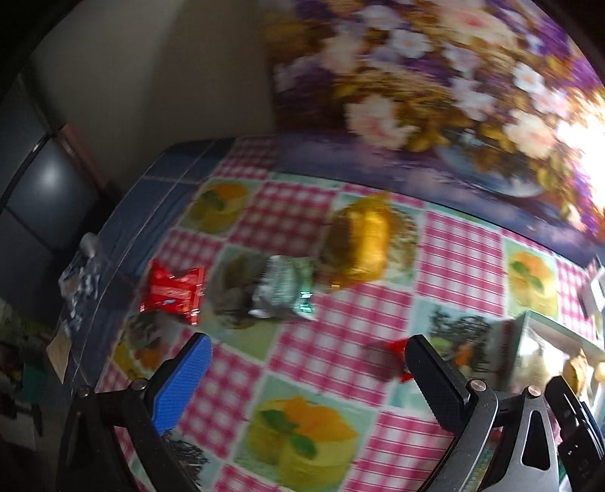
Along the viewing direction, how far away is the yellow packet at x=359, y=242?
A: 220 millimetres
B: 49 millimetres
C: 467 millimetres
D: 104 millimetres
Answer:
A
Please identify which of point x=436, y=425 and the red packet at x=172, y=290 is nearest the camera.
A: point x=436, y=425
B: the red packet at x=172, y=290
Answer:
A
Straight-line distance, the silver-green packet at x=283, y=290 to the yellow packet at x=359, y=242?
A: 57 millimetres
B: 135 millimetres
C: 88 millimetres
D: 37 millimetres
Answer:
C
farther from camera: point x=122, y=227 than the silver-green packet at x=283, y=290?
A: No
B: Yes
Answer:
B
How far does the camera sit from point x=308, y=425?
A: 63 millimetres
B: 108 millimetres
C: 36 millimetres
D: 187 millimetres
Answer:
D
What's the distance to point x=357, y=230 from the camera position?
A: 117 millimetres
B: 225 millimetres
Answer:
B
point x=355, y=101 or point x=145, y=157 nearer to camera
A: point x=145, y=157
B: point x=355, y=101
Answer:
B
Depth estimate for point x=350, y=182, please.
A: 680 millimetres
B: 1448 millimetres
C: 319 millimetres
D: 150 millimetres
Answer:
C
